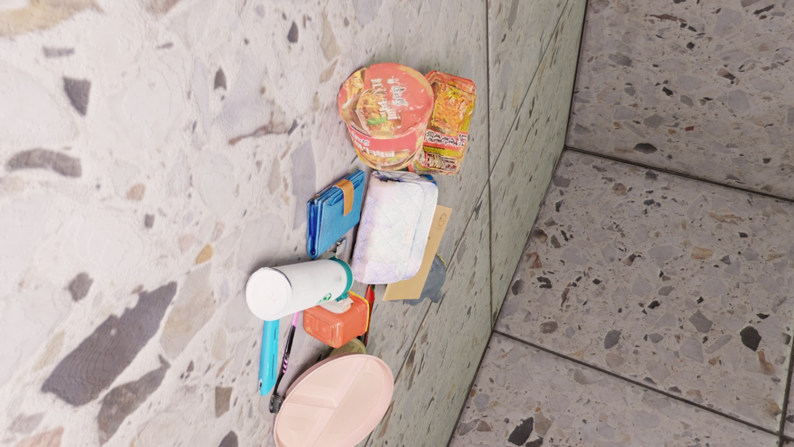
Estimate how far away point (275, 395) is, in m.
0.89
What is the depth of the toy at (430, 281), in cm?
132.8
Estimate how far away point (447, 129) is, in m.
1.03
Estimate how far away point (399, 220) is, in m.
0.95
